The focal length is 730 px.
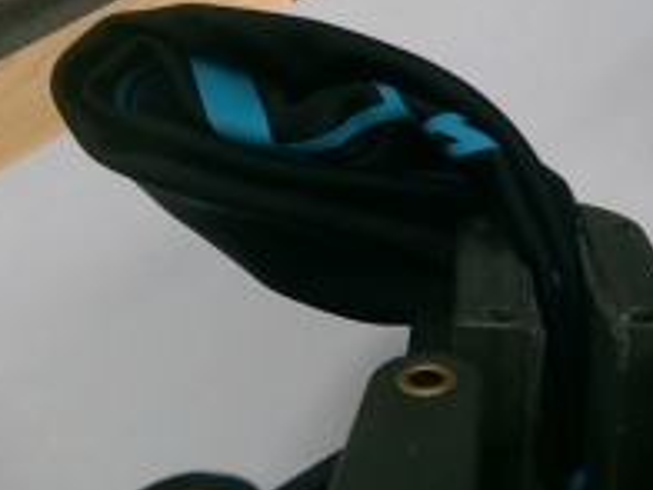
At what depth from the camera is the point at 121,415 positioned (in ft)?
1.083

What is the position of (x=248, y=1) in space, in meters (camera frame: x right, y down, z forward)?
(-0.048, -0.157, 0.479)

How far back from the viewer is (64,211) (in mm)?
387

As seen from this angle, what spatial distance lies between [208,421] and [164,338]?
0.149 feet

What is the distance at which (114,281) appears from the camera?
364mm

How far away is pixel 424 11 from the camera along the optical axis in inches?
17.05

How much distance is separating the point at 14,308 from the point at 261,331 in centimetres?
11.3

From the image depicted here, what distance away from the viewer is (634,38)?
40.7 cm

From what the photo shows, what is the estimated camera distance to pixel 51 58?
0.469m

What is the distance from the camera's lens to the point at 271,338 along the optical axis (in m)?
0.339

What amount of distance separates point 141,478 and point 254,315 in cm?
8.1

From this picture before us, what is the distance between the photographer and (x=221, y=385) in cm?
33.1

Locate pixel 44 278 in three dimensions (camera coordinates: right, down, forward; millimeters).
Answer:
(-128, 15, 369)

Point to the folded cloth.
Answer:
[301, 168]

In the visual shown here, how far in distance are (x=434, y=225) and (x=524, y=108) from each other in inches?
11.92
